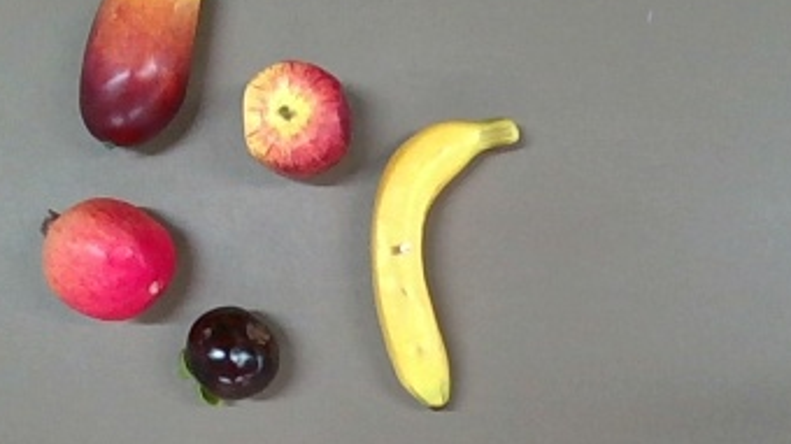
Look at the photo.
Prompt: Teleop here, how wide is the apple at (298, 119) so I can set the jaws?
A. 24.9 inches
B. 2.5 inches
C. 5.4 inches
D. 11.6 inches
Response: B.

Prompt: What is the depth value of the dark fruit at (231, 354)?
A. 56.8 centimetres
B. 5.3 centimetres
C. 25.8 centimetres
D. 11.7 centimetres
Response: A.

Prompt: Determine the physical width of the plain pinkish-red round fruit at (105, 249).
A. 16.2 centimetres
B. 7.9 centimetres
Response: B.

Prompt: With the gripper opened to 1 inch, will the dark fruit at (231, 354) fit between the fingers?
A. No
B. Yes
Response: A.

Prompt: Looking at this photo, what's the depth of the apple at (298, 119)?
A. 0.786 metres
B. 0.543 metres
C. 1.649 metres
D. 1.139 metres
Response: B.

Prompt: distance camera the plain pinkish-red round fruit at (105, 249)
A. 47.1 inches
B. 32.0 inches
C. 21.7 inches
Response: C.

